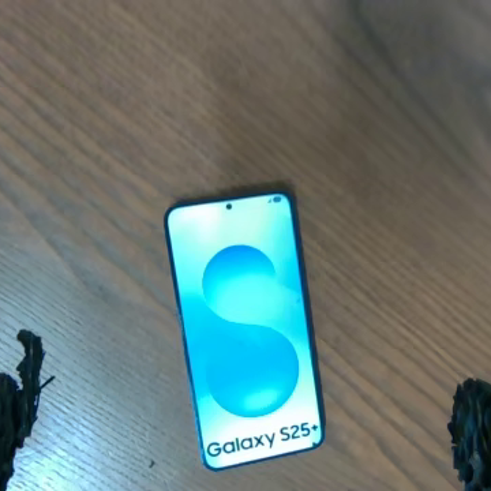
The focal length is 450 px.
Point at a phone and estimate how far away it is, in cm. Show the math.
Pixel: (231, 233)
Edge pixels: (227, 198), (264, 459)
Span in the image = √((264 - 227)² + (459 - 198)²) = 264 px
Actual span ≈ 15.7 cm
Depth = focal length × actual span / span in the image = 450 × 15.7 / 264 = 26.8 cm
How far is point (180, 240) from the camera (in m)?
0.252
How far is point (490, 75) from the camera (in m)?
0.288
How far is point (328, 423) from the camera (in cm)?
27.8
